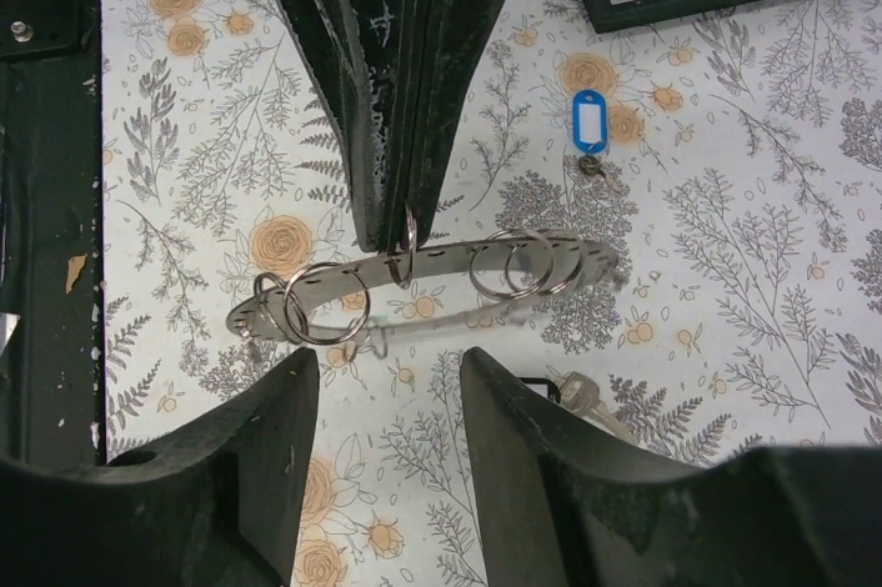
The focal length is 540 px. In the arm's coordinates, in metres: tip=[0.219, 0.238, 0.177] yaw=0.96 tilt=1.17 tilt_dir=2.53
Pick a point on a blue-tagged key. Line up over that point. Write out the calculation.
Blue-tagged key: pixel (590, 103)
Spot straight below the gripper: (396, 410)
Offset right in the picture ~ 0.132 m
Offset up in the picture ~ 0.201 m
Picture right, in the arm's axes = (cos(yaw), sin(yaw)) = (cos(0.96), sin(0.96)) = (0.574, 0.819)
Picture up, in the arm's axes = (-sin(yaw), cos(yaw)) = (-0.819, 0.574)
Move = offset right * picture right + offset up * picture up = 0.132 * (0.574, 0.819) + 0.201 * (-0.819, 0.574) = (-0.089, 0.223) m
Goal = tip + move = (0.219, 0.238) + (-0.089, 0.223) = (0.130, 0.461) m
Length of the move = sqrt((-0.089)**2 + 0.223**2) = 0.240 m
Lined up before moving (within 0.02 m)? 0.240 >= 0.02, so no
